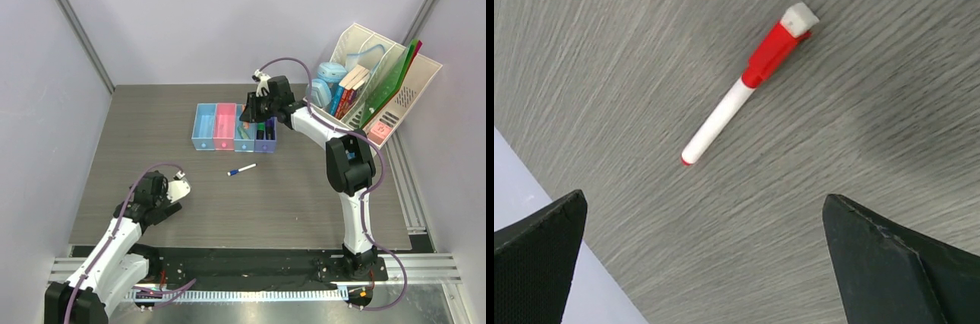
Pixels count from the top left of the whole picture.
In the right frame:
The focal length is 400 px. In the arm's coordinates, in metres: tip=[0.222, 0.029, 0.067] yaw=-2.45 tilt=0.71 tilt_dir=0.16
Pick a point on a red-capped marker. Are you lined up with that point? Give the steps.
Red-capped marker: at (747, 85)
Where the gripper would land if it went straight down: (779, 137)
Gap right in the image ≈ -0.013 m
Gap up in the image ≈ 0.027 m
Image right, in the arm's axes = (cos(yaw), sin(yaw)) = (cos(-2.45), sin(-2.45)) = (-0.770, -0.638)
Image up, in the arm's axes = (-sin(yaw), cos(yaw)) = (0.638, -0.770)
Move = gap right × image right + gap up × image up = -0.013 × (-0.770, -0.638) + 0.027 × (0.638, -0.770) = (0.027, -0.012) m
Goal = tip + move = (0.222, 0.029) + (0.027, -0.012) = (0.249, 0.017) m
Distance to move = √(0.027² + (-0.012)²) = 0.030 m
Lined up (within 0.02 m)? 0.030 ≥ 0.02, so no
